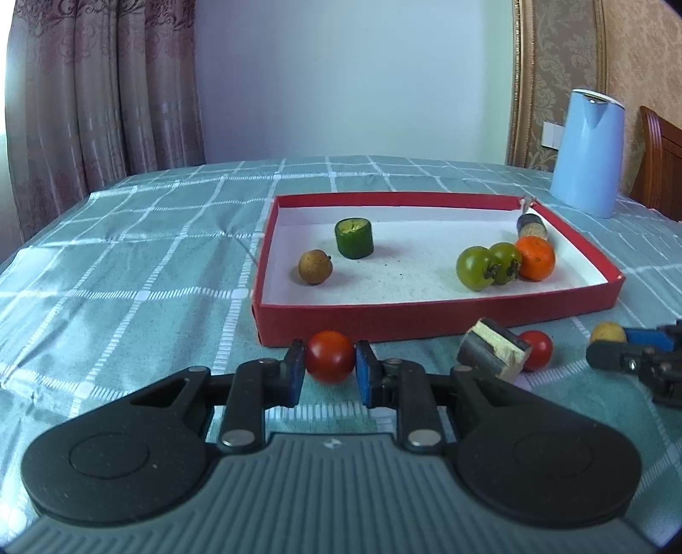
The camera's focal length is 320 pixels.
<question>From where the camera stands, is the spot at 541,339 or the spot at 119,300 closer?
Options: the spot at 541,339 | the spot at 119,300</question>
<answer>the spot at 541,339</answer>
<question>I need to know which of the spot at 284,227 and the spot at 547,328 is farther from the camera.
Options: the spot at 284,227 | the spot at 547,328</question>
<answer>the spot at 284,227</answer>
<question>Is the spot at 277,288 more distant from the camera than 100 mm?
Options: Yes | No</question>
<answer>Yes</answer>
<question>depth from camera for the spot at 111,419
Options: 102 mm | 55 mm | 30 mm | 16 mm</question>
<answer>55 mm</answer>
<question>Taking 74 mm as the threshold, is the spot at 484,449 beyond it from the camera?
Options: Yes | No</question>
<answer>No</answer>
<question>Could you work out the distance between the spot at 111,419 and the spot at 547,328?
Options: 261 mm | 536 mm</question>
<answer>261 mm</answer>
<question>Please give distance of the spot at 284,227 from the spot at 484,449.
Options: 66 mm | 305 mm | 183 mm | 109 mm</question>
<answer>305 mm</answer>
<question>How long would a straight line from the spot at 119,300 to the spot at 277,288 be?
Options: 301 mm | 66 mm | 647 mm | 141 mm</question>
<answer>141 mm</answer>
